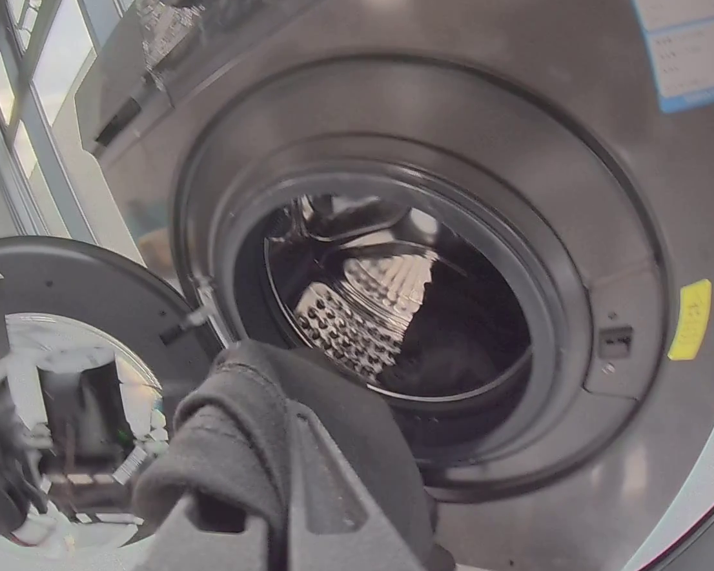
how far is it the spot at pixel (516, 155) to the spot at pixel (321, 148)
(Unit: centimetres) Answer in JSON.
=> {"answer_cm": 11.8}
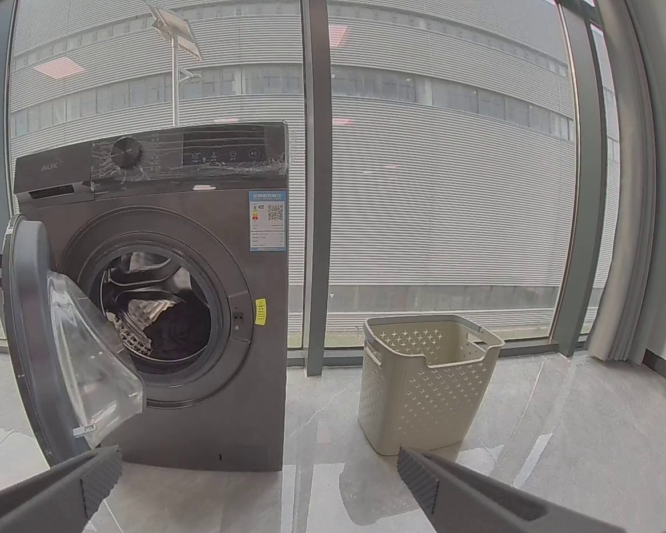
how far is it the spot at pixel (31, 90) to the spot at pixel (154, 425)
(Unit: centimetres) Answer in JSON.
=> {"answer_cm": 152.7}
